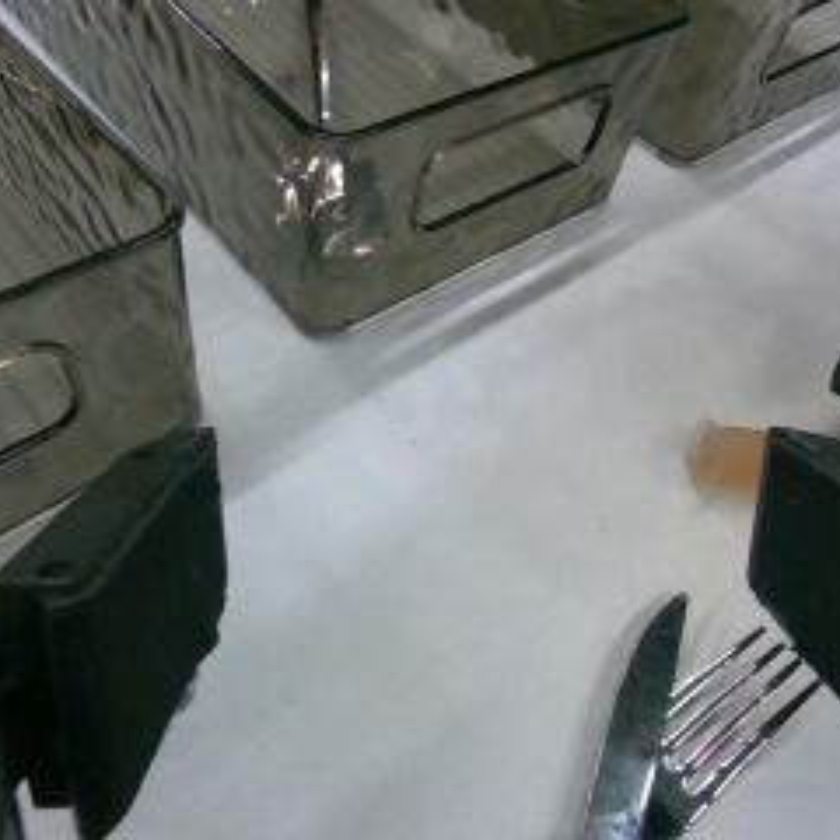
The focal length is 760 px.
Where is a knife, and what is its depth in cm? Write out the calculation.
Location: (638, 708)
Opposite edges: (610, 711), (664, 725)
Span in pixels = √((664 − 610)² + (725 − 711)²) = 56 px
Physical span ≈ 1.4 cm
Distance from the camera = focal length × physical span / span in pixels = 760 × 1.4 / 56 = 19.0 cm
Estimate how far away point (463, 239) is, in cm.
25.6
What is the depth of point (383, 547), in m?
0.208
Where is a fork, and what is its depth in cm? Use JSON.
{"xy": [722, 733], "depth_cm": 19.1}
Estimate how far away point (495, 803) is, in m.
0.174
